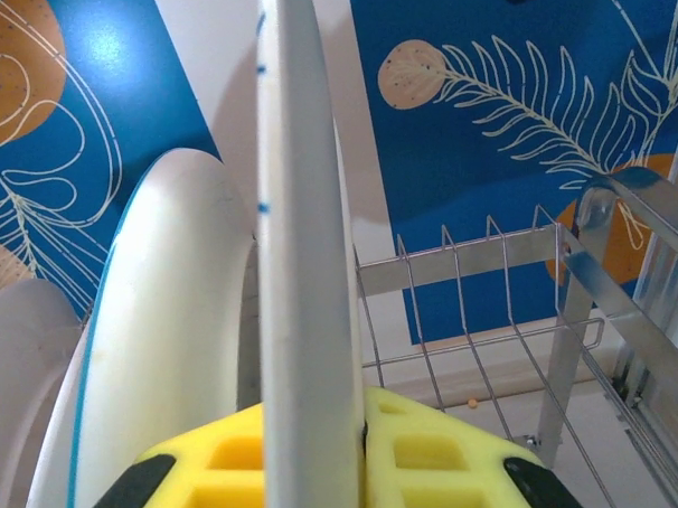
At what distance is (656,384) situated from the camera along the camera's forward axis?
536 mm

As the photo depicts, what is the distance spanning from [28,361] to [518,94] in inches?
13.85

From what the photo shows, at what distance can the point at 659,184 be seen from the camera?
0.215 meters

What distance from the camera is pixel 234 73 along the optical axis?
0.310m

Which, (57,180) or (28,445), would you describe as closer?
(28,445)

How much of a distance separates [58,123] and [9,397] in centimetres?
23.9

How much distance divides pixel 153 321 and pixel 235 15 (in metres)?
0.264

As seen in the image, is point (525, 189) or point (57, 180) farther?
point (525, 189)

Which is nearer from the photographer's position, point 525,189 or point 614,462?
point 525,189

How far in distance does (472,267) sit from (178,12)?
260 millimetres

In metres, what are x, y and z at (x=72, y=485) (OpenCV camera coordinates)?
(-0.046, 0.040, 0.075)

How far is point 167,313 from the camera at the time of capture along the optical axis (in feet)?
0.309

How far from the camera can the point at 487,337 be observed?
20.39 inches

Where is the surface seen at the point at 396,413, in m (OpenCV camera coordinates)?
(0.010, 0.029, 0.079)

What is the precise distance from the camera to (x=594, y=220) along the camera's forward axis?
0.270 metres

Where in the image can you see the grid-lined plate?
(300,229)

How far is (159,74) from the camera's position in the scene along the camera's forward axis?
1.007ft

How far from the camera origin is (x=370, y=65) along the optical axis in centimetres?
31.5
